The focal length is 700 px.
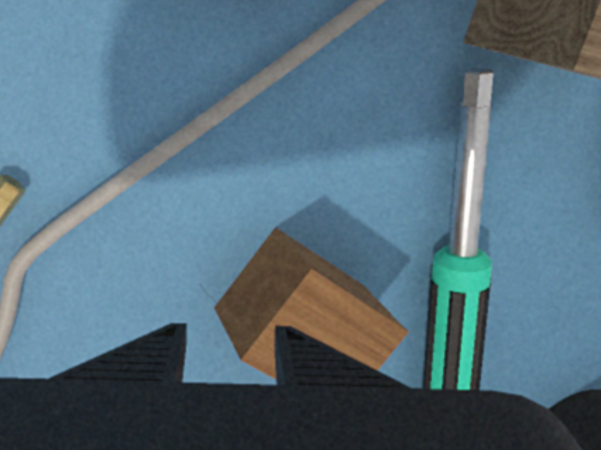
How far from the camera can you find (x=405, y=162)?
0.22 meters

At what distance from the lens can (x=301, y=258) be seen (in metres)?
0.19

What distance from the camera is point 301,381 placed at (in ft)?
0.39

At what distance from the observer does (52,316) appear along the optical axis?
0.648 ft

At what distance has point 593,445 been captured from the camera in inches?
10.28

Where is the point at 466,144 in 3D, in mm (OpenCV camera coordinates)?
(48, -24, 211)

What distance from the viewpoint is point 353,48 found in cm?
20.0

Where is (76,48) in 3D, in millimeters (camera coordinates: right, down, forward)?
(-57, -45, 173)

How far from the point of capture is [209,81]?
0.19 metres

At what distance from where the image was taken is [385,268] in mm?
232
